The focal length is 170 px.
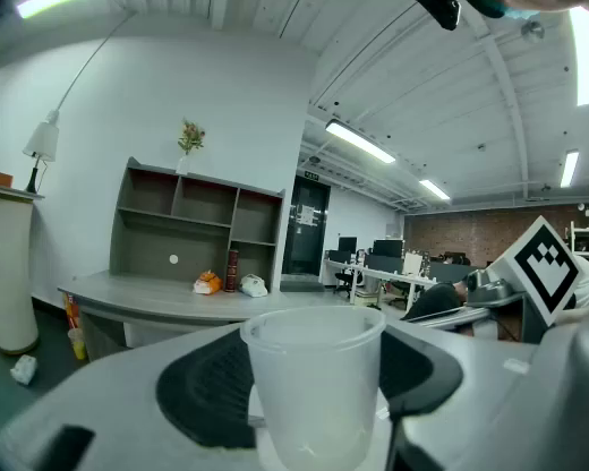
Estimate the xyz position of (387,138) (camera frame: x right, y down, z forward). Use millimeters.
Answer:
(1471, -1576, 2314)

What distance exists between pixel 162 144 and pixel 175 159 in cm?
13.4

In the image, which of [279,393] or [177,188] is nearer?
[279,393]

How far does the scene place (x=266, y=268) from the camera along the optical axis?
3.468 feet

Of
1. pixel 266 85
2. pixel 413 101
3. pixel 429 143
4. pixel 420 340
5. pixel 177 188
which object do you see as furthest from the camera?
pixel 429 143

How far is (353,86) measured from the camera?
5.184ft

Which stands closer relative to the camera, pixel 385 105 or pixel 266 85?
pixel 266 85

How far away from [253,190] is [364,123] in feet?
7.390

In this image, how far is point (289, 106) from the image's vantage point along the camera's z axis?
3.702 feet

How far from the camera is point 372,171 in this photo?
341.3 centimetres

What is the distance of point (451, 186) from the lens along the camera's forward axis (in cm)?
299.5

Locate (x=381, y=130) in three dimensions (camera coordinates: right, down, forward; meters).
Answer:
(1.288, -1.613, 2.187)

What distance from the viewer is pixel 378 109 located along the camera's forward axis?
1.804 metres

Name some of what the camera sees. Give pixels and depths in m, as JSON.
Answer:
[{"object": "cup", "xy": [313, 390], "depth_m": 0.050}]

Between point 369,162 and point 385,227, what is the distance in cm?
251.3

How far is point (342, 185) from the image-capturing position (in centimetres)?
398.9

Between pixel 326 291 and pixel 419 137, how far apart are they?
11.530 ft

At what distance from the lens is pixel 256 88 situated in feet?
3.379
